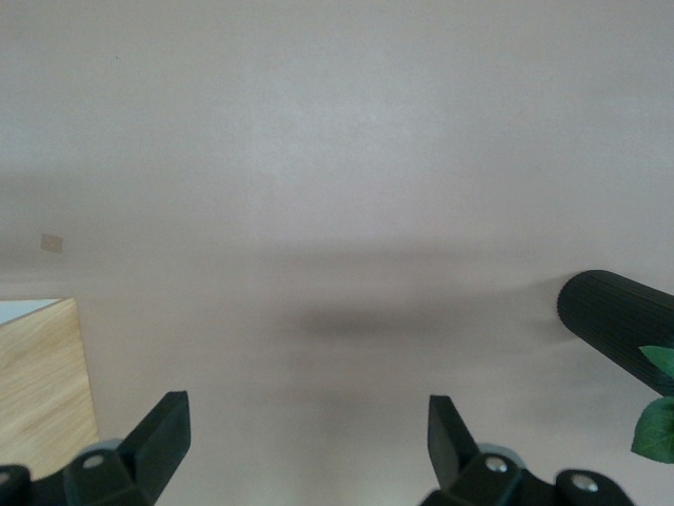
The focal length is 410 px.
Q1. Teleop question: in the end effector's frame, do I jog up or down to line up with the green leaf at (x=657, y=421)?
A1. down

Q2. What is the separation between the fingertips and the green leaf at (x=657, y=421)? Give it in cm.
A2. 33.3

